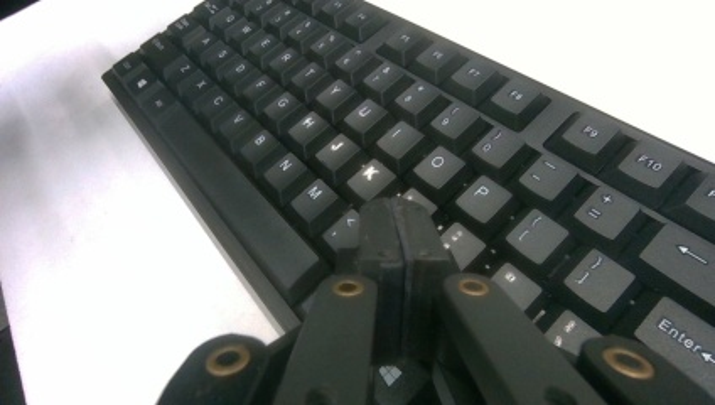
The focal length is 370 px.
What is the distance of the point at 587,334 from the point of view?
0.304 feet

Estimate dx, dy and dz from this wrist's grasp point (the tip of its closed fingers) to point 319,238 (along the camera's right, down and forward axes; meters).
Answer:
(-0.022, 0.006, 0.013)

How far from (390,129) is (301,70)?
5.8 centimetres

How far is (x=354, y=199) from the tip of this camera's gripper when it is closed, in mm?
21

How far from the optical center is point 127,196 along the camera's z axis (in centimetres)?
17.8

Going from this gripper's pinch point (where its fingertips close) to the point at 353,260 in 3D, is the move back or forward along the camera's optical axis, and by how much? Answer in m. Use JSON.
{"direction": "back", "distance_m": 0.029}

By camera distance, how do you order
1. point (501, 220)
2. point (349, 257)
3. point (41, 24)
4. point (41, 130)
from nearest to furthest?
point (349, 257)
point (501, 220)
point (41, 130)
point (41, 24)

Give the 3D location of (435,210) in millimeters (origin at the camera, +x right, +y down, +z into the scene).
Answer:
(26, 2, 119)

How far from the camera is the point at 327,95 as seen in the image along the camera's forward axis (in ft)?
0.505

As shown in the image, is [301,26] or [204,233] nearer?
[204,233]

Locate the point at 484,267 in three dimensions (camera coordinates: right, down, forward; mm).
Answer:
(38, 19, 108)

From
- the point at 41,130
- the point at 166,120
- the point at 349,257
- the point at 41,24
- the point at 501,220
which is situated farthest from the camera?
the point at 41,24

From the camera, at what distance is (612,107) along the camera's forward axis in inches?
5.89

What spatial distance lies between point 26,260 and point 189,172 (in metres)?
0.094

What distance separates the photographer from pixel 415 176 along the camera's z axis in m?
0.127

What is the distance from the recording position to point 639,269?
99mm

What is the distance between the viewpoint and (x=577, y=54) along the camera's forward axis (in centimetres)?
16.7

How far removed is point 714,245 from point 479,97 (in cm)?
8.2

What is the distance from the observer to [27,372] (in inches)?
5.59

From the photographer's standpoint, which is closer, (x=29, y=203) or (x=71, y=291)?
(x=71, y=291)

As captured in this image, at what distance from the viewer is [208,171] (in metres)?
0.152

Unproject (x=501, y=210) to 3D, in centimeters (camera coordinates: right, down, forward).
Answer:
(4.5, 0.2, 11.3)

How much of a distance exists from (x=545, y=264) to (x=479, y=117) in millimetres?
57

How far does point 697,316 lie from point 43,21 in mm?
422

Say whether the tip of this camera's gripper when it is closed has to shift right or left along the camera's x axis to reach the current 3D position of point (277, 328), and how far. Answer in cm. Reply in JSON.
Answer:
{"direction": "left", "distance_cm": 3.7}

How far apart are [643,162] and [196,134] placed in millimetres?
169
